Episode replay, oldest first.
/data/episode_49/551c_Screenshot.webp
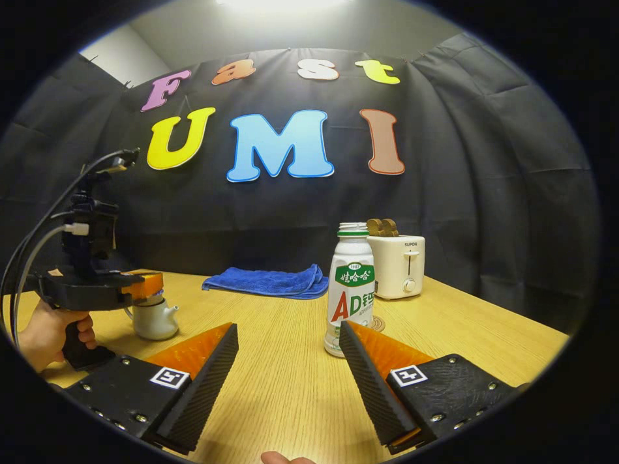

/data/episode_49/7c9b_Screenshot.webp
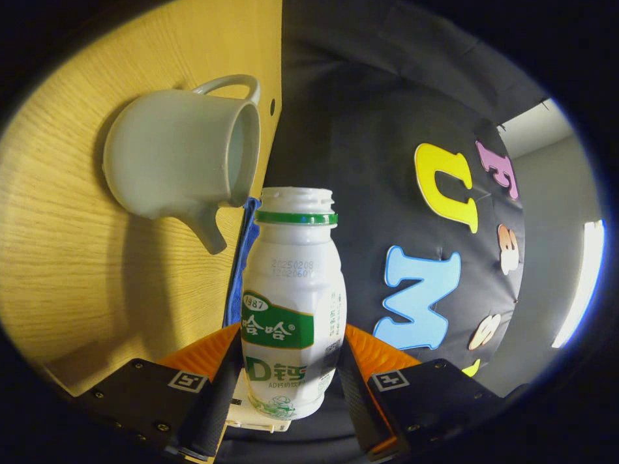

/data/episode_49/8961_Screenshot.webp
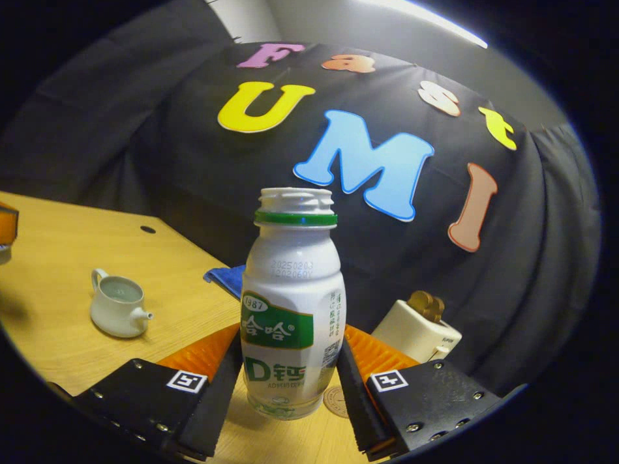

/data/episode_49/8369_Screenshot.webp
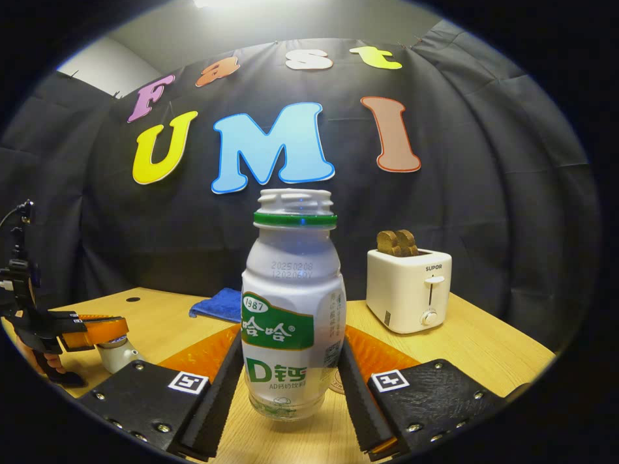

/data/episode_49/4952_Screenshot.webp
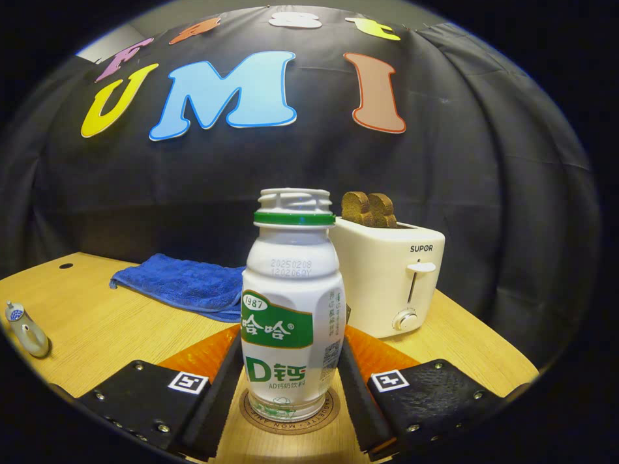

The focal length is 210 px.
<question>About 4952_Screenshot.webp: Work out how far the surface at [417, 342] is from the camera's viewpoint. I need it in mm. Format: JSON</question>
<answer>{"result_mm": 223}</answer>
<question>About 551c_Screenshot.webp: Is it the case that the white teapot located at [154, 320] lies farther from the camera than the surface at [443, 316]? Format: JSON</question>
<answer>{"result": false}</answer>
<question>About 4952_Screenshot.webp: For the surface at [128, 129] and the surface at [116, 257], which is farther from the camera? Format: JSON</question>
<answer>{"result": "surface at [116, 257]"}</answer>
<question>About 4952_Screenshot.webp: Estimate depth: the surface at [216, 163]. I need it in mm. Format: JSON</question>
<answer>{"result_mm": 378}</answer>
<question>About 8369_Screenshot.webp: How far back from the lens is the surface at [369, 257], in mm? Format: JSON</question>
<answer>{"result_mm": 486}</answer>
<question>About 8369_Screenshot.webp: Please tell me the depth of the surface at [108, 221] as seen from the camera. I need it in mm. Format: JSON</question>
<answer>{"result_mm": 528}</answer>
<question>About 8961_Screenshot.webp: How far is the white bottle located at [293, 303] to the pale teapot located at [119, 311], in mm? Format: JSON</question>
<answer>{"result_mm": 221}</answer>
